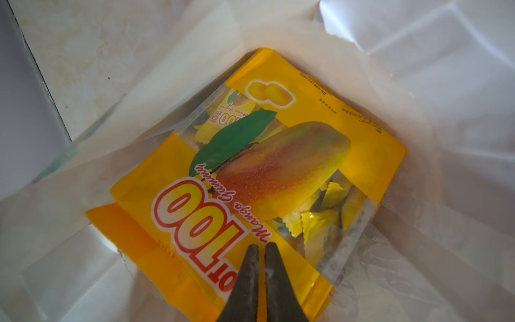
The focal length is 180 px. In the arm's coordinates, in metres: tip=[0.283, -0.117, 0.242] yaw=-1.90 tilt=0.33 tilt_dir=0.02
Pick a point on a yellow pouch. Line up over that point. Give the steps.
Yellow pouch: at (278, 167)
Going straight down, the gripper lands at: (273, 162)
Gap right in the image: about 0.010 m
Gap up in the image: about 0.040 m (as if seen from straight overhead; perspective puts the point's pixel below the landing spot)
Image right, in the arm's axes = (cos(yaw), sin(yaw)) = (cos(-1.90), sin(-1.90)) = (-0.323, -0.946)
Image up, in the arm's axes = (-sin(yaw), cos(yaw)) = (0.946, -0.323)
Move = gap right * image right + gap up * image up = 0.010 * (-0.323, -0.946) + 0.040 * (0.946, -0.323) = (0.035, -0.022) m
Goal = tip + move = (0.283, -0.117) + (0.035, -0.022) = (0.318, -0.139) m
Length of the move = sqrt(0.035^2 + (-0.022)^2) = 0.041 m
Lined up already (within 0.02 m)? 0.041 >= 0.02, so no
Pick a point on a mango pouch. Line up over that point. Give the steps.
Mango pouch: at (251, 172)
Going straight down, the gripper lands at: (273, 162)
Gap right in the image: about -0.007 m
Gap up in the image: about 0.038 m (as if seen from straight overhead; perspective puts the point's pixel below the landing spot)
Image right, in the arm's axes = (cos(yaw), sin(yaw)) = (cos(-1.90), sin(-1.90)) = (-0.323, -0.946)
Image up, in the arm's axes = (-sin(yaw), cos(yaw)) = (0.946, -0.323)
Move = gap right * image right + gap up * image up = -0.007 * (-0.323, -0.946) + 0.038 * (0.946, -0.323) = (0.038, -0.006) m
Goal = tip + move = (0.283, -0.117) + (0.038, -0.006) = (0.321, -0.123) m
Length of the move = sqrt(0.038^2 + (-0.006)^2) = 0.038 m
Lined up already (within 0.02 m)? 0.038 >= 0.02, so no
